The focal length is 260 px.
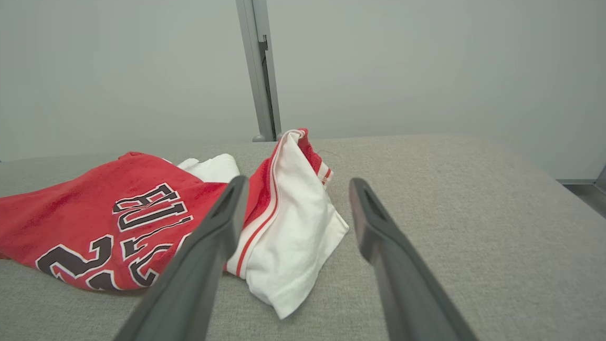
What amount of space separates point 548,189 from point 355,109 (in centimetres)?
46.1

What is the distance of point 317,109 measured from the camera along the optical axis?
69.6 centimetres

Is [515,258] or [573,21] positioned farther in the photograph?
[573,21]

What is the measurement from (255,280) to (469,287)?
0.168m

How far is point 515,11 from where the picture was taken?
539 millimetres

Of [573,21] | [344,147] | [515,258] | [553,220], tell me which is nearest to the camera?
[515,258]

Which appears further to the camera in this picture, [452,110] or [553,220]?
[452,110]

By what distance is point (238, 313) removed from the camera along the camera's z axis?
0.192 metres

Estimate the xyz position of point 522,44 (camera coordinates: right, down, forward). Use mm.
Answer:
(506, -290, 573)

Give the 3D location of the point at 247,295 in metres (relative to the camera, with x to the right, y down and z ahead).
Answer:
(-0.044, 0.099, 0.204)

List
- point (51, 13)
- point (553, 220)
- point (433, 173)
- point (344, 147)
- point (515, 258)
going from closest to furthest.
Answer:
point (515, 258)
point (553, 220)
point (433, 173)
point (344, 147)
point (51, 13)

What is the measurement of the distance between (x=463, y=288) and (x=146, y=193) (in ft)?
1.000

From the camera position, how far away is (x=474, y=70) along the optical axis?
0.612 metres

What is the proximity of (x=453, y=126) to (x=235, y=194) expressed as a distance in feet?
2.460

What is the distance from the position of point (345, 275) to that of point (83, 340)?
20.6 cm

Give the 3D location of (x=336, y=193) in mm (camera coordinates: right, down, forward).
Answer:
(39, 27, 300)

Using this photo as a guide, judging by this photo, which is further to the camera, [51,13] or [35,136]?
[35,136]

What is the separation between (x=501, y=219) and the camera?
0.256m

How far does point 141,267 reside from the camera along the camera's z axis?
0.191 m

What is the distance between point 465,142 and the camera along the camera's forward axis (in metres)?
0.402

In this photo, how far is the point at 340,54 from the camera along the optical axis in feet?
2.025

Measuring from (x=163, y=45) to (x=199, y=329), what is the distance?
28.95 inches

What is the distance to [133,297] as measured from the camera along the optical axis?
20.6 cm
